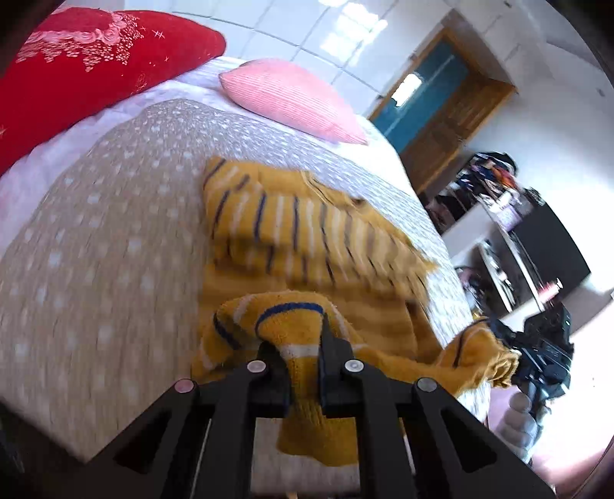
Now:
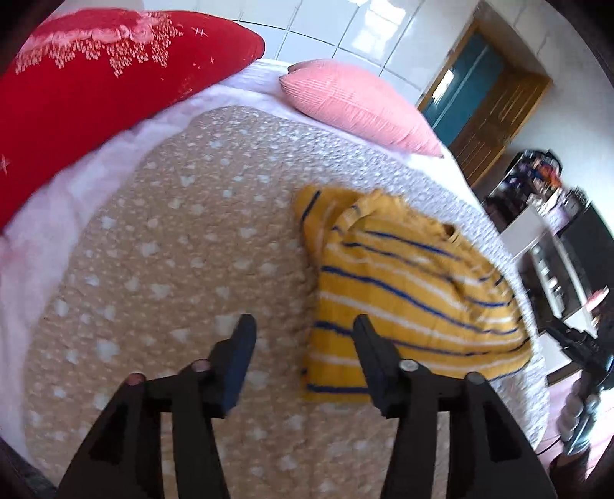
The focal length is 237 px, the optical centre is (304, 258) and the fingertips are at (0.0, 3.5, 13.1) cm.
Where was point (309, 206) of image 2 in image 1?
[214, 170]
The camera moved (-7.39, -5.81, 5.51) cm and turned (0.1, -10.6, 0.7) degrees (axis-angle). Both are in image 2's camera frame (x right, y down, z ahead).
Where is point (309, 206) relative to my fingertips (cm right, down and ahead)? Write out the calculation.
Same point in image 1: (214, 170)
Lens distortion: too large to triangulate
Depth ≈ 25.6 cm
Right of the camera = (x - centre x) × depth / focal length = (309 - 304) × 25.6 / 237 = 0.5 cm
Down from the camera = (y - centre y) × depth / focal length = (206 - 258) × 25.6 / 237 = -5.6 cm
From the fingertips = (right, down, depth) - fingertips = (0.5, -5.6, 25.6) - (0.0, 3.5, 13.1) = (0.5, -9.1, 12.5) cm
Would closing now pinch that exact spot? no
